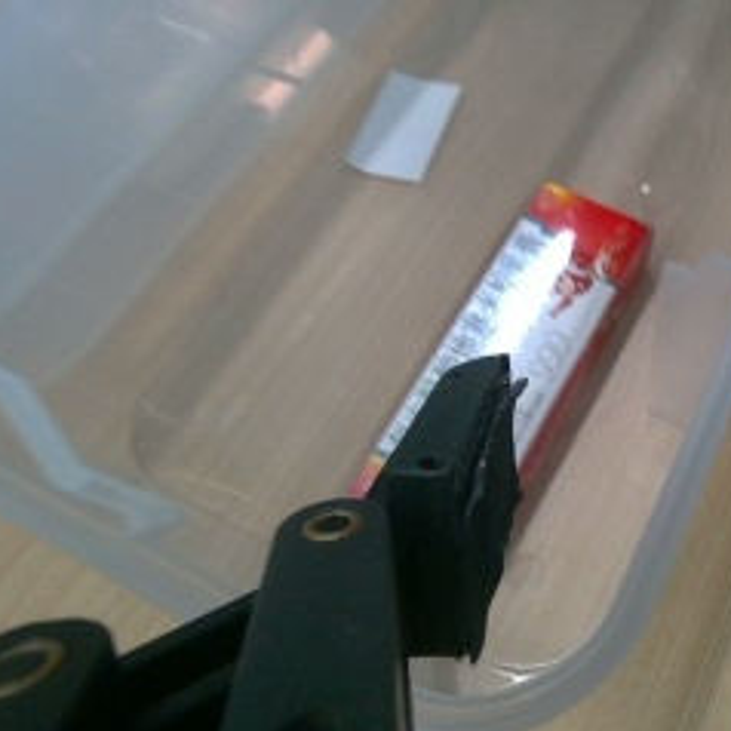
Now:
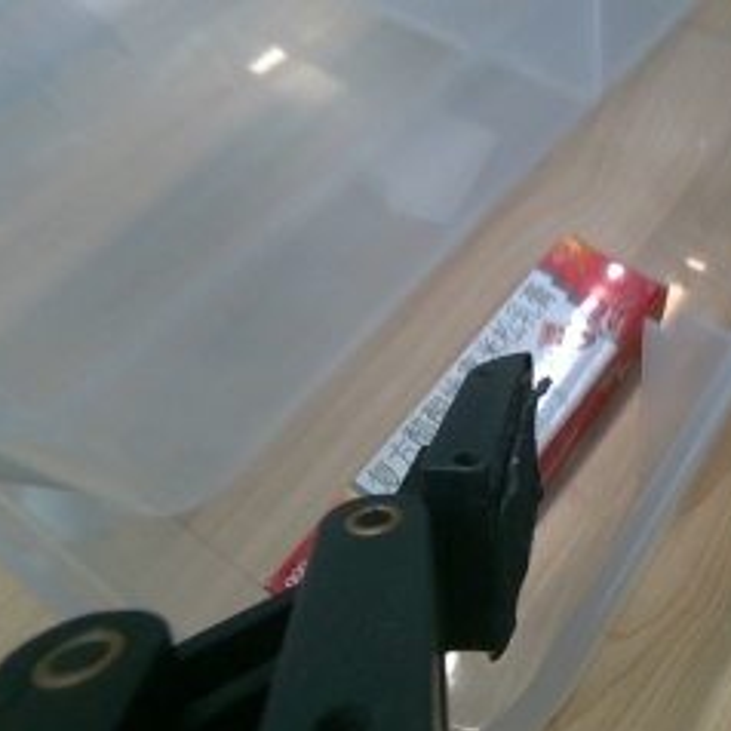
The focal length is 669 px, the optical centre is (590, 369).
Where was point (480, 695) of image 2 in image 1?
hidden
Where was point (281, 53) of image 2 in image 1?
out of view
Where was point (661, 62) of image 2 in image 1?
out of view
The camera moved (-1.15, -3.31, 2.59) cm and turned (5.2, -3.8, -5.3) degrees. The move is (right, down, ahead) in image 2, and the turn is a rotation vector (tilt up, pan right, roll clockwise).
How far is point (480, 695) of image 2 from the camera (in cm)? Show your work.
In image 1: hidden, so can't triangulate
Depth ≈ 18.8 cm
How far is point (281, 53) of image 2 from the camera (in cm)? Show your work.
In image 1: out of view, so can't triangulate
Depth ≈ 32.6 cm
